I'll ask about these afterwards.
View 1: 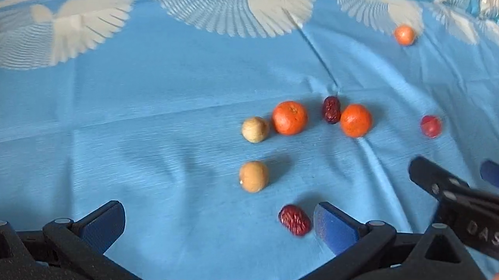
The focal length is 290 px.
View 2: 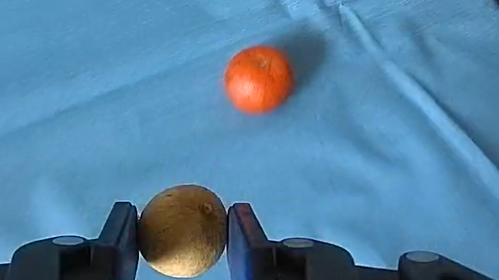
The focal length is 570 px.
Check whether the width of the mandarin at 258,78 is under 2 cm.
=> No
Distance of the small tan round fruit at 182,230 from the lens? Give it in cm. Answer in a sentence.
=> The small tan round fruit at 182,230 sits about 13.4 cm away.
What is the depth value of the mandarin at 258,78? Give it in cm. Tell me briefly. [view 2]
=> Depth: 29.1 cm.
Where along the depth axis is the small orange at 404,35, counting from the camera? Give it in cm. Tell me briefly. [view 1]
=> Approximately 40.6 cm.
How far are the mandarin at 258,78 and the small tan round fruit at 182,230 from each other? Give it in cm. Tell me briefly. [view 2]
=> Straight line: 16.6 cm.
